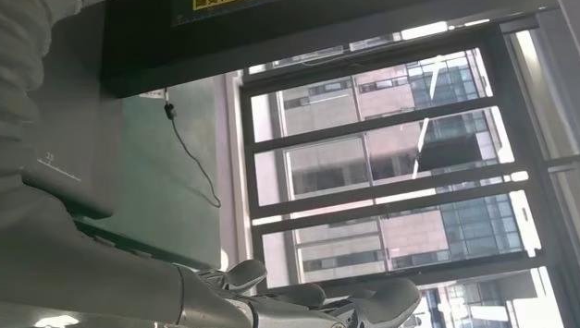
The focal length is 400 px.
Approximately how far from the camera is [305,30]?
16.96 inches

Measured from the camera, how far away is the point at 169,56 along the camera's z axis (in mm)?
457

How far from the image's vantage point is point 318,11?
1.423ft

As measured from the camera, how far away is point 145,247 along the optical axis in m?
0.51

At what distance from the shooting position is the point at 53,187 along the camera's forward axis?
0.36 m

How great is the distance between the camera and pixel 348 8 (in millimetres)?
427

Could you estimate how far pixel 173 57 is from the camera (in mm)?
456

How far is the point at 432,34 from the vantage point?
2.55m

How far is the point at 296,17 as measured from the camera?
1.435ft
